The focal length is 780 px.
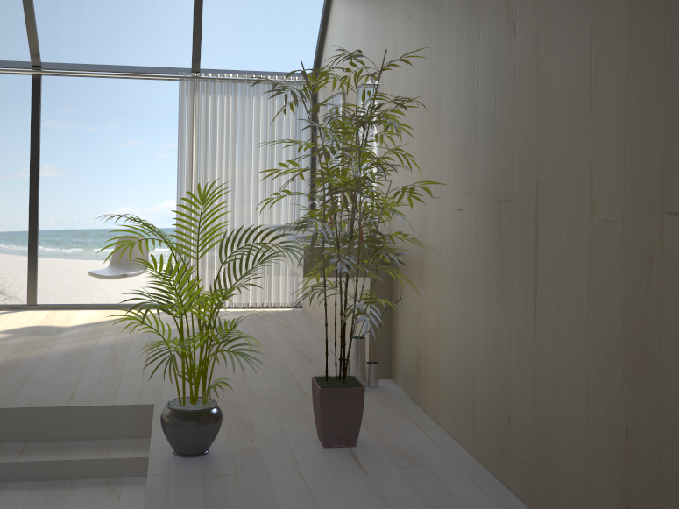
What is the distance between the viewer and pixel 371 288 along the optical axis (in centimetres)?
460

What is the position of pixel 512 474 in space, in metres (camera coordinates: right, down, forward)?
(0.64, 0.82, 3.05)

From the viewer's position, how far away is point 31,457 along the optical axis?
369 centimetres

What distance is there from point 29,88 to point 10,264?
3722 millimetres

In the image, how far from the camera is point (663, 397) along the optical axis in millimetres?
2116

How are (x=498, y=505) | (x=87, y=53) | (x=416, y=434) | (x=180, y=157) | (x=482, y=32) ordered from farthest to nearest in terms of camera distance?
(x=87, y=53) → (x=180, y=157) → (x=416, y=434) → (x=482, y=32) → (x=498, y=505)

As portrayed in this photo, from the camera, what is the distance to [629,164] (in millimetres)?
2227

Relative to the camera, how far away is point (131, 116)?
54.2 ft

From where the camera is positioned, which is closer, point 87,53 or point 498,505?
point 498,505

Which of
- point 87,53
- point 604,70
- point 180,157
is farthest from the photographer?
point 87,53

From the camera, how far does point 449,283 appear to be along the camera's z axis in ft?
12.0

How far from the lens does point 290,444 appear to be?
3481 mm

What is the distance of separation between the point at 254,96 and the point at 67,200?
424 inches

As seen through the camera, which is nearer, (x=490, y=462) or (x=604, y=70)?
(x=604, y=70)

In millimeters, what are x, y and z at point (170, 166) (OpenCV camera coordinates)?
(-3714, -1917, 16784)

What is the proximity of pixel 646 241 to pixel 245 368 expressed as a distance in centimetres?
311

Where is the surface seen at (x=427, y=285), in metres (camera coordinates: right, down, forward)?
(0.44, 0.15, 4.00)

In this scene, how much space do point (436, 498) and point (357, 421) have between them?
1.92 feet

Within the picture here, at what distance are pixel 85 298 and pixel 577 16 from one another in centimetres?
1558

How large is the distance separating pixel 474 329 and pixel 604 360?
1.02 metres

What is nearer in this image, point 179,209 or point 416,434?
point 416,434

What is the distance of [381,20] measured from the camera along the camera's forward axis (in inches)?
190

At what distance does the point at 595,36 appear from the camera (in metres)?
2.38
